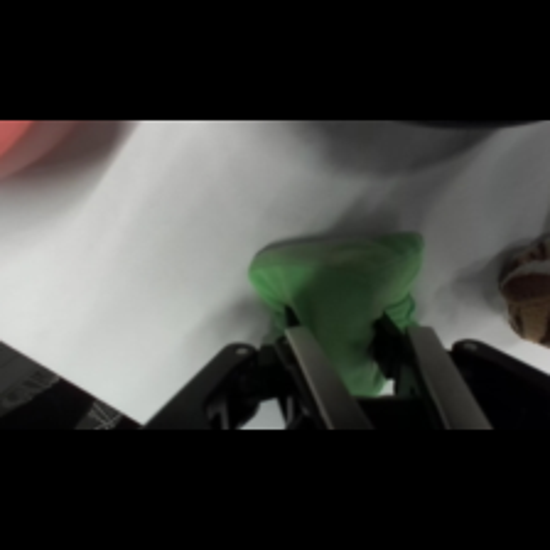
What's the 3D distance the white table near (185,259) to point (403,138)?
about 13.4 centimeters
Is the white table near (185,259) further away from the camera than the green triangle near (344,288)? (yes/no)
yes
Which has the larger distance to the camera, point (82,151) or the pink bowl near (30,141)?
point (82,151)
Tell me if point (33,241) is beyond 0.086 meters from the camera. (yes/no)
yes
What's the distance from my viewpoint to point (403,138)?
about 15.5 centimeters
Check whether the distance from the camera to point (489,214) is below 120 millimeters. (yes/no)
no
